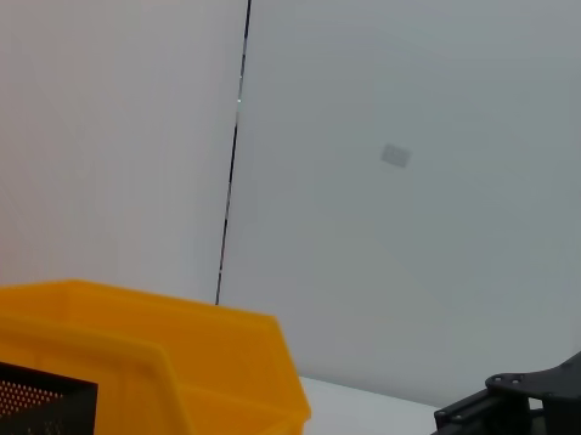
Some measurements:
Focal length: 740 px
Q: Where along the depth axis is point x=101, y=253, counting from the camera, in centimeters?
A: 69.5 cm
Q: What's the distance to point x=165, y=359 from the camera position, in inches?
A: 15.2 in
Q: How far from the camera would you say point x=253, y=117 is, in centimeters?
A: 88.5 cm
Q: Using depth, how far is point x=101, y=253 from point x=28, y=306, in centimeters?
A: 16.4 cm
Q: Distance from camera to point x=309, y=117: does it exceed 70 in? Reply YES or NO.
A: NO
